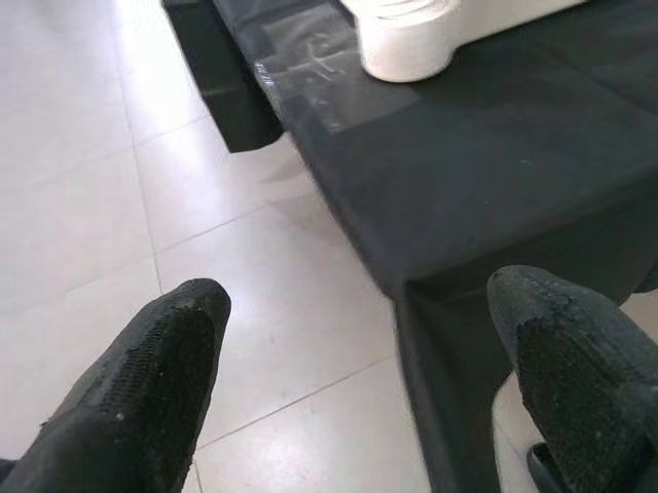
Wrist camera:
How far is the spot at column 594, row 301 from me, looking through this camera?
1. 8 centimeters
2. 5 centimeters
1
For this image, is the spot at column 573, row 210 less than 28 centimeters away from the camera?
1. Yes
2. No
1
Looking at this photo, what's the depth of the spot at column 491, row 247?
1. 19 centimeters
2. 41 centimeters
1
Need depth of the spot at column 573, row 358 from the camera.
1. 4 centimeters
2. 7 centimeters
2
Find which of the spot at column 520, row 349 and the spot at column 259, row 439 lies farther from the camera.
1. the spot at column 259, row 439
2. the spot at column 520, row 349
1
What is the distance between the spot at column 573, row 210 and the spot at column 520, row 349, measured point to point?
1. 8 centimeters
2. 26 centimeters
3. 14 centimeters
3
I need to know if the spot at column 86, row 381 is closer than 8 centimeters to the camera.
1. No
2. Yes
2
